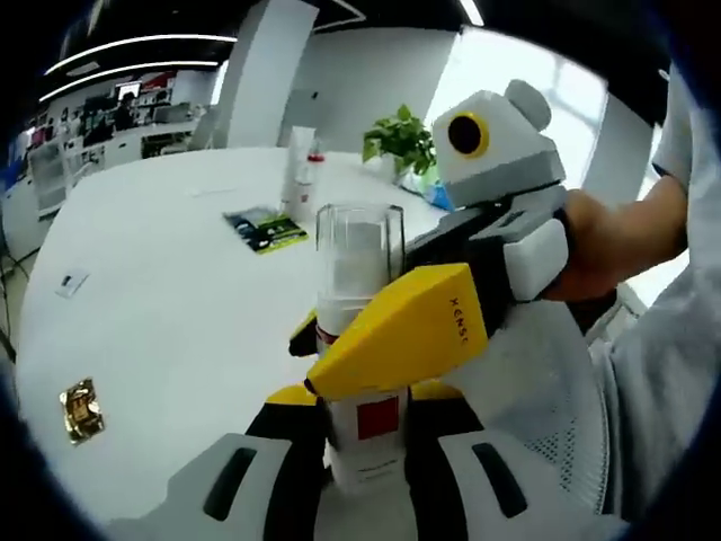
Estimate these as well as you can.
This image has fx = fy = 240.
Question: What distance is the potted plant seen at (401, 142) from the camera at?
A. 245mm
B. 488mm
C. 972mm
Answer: C. 972mm

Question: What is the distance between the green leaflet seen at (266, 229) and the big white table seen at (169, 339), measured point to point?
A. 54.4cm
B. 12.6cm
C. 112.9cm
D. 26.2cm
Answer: D. 26.2cm

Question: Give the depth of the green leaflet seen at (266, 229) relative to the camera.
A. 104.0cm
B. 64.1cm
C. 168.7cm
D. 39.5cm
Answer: D. 39.5cm

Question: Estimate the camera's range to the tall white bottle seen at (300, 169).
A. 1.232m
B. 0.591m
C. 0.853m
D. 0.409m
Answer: D. 0.409m

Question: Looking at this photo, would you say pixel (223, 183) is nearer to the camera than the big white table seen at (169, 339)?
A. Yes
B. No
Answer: B. No

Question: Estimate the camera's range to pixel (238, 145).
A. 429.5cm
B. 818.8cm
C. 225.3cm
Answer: C. 225.3cm

